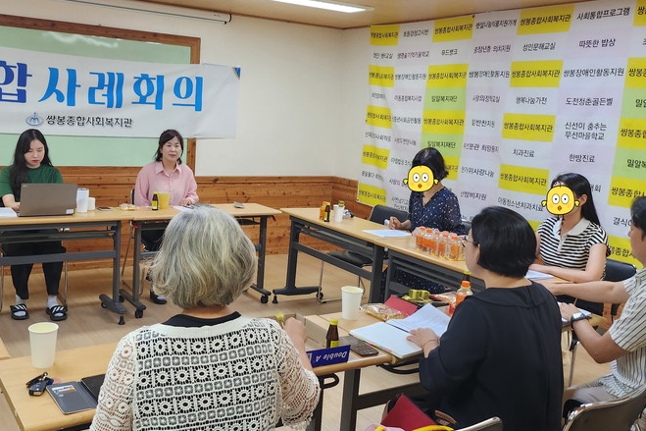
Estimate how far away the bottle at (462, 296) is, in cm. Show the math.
Opposite edges: (469, 280), (453, 312)
Physical size ≈ 14.8 cm
Apparent size = √((469 − 453)² + (312 − 280)²) = 36 px
Focal length ≈ 650 px
Distance from the camera = focal length × physical size / apparent size = 650 × 14.8 / 36 = 267.2 cm
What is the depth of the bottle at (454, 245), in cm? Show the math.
Opposite edges: (456, 234), (451, 260)
Physical size ≈ 15.4 cm
Apparent size = √((456 − 451)² + (260 − 234)²) = 26 px
Distance from the camera = focal length × physical size / apparent size = 650 × 15.4 / 26 = 385.0 cm
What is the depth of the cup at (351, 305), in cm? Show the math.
Opposite edges: (351, 285), (351, 320)
Physical size ≈ 13.2 cm
Apparent size = 320 − 285 = 35 px
Distance from the camera = focal length × physical size / apparent size = 650 × 13.2 / 35 = 245.1 cm
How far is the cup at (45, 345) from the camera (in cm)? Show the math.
Opposite edges: (43, 321), (43, 369)
Physical size ≈ 14.0 cm
Apparent size = 369 − 321 = 48 px
Distance from the camera = focal length × physical size / apparent size = 650 × 14.0 / 48 = 189.6 cm
